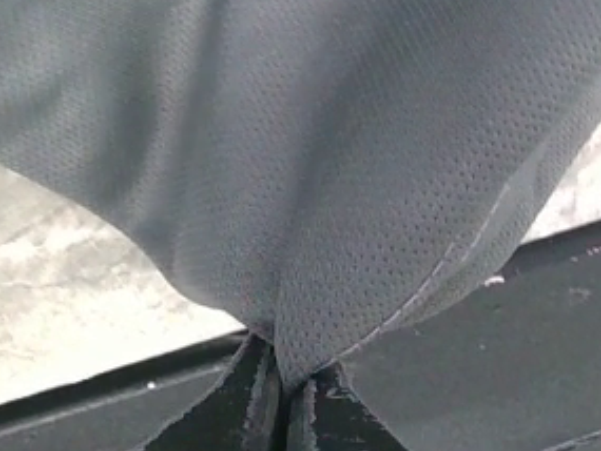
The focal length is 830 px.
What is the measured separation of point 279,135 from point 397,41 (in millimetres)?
28

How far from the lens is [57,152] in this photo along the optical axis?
0.520 ft

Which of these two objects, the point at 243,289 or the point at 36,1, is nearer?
the point at 36,1

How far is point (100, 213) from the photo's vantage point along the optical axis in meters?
0.17

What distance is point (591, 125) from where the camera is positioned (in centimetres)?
17.7

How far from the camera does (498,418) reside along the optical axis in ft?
0.72

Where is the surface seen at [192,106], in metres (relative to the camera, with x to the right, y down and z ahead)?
(-0.020, -0.023, 0.159)

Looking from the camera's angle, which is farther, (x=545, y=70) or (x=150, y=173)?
(x=150, y=173)

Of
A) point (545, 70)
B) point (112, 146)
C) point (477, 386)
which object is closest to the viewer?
point (545, 70)

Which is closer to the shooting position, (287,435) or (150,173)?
(287,435)

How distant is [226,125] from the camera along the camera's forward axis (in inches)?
6.30

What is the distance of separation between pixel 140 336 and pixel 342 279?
6.5 cm

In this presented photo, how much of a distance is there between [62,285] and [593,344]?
0.438ft

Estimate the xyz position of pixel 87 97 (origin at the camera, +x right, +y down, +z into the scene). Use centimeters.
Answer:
(-3.9, -2.4, 15.5)

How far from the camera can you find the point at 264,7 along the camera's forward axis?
0.15 metres

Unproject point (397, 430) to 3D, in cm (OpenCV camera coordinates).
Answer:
(2.5, 5.4, 21.3)

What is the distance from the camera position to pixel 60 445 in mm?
197

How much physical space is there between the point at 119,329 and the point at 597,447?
0.459ft

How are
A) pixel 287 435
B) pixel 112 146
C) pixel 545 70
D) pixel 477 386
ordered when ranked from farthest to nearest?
pixel 477 386, pixel 112 146, pixel 545 70, pixel 287 435

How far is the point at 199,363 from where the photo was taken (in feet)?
0.64

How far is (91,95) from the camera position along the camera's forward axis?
6.12 inches

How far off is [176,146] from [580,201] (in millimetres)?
95

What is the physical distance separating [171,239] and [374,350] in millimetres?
60
